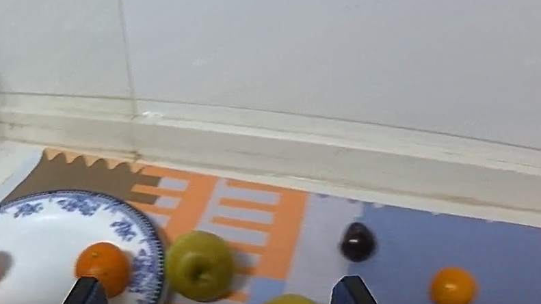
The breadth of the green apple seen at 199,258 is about 1.8 inches.
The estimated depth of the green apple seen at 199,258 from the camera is 10.8 inches.
